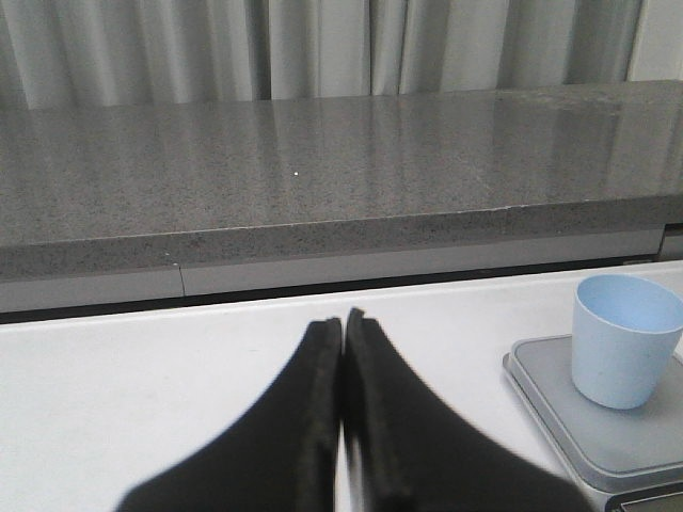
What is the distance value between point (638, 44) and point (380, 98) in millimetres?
579

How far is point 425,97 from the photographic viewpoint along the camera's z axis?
1.11 meters

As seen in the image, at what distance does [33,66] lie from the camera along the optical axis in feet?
3.23

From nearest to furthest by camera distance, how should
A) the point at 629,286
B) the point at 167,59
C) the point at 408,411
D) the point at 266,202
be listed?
the point at 408,411, the point at 629,286, the point at 266,202, the point at 167,59

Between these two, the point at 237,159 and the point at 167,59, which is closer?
the point at 237,159

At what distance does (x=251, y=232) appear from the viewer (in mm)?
556

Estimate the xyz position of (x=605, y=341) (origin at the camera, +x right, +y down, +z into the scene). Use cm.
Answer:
(18.2, 7.6, 36.5)

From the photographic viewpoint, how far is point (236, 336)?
540mm

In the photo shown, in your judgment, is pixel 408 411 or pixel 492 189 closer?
pixel 408 411

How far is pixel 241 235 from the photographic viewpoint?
0.56 m

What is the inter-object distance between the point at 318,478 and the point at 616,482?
0.36 m

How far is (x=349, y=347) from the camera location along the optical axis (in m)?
0.11

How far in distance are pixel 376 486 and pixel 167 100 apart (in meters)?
1.12

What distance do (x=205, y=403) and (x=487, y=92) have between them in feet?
3.06

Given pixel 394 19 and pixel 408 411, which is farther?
pixel 394 19

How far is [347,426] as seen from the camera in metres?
0.10

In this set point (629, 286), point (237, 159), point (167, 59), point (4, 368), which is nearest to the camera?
point (629, 286)

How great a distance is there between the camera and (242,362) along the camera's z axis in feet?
1.65

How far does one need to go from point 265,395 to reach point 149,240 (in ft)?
1.62

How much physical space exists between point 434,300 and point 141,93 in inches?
31.15

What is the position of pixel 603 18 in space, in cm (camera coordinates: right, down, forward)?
(56.0, -45.9, 113.3)

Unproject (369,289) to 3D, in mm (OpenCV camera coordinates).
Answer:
(32, 68, 617)

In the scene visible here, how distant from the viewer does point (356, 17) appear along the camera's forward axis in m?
1.04
